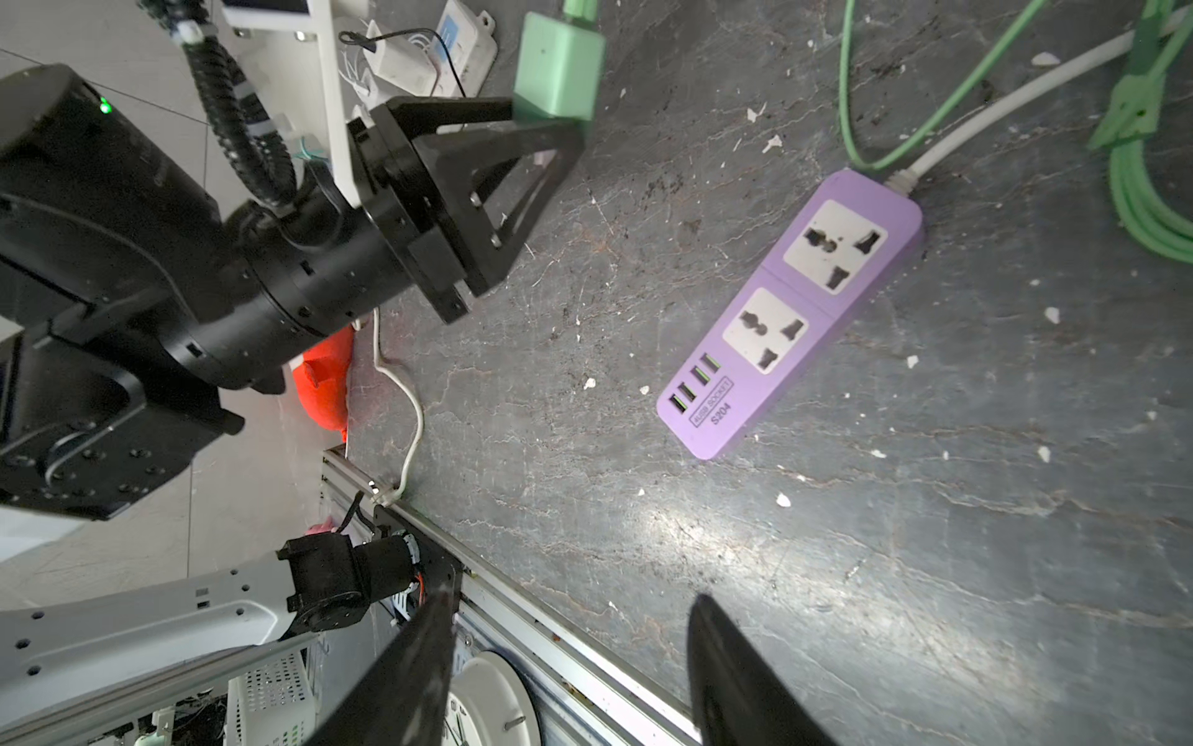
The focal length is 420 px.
Estimate the width of the purple power strip at (x=847, y=239): is it below 9 centimeters?
(a) No
(b) Yes
-> b
Along the camera's axes, how far is it from the purple power strip at (x=847, y=239) to the green plug at (x=561, y=55) in each of left/right, up/down and forward/back?
(a) left by 14 centimeters, then up by 7 centimeters, then back by 2 centimeters
(b) right by 14 centimeters, then up by 7 centimeters, then back by 2 centimeters
(c) right by 14 centimeters, then down by 7 centimeters, then back by 2 centimeters
(d) left by 14 centimeters, then down by 7 centimeters, then back by 2 centimeters
-> a
